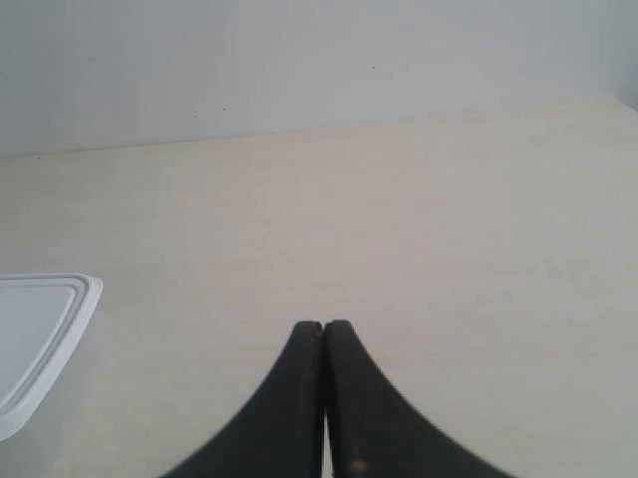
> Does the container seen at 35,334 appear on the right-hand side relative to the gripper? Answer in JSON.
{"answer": false}
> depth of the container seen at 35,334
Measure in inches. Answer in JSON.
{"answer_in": 12.5}
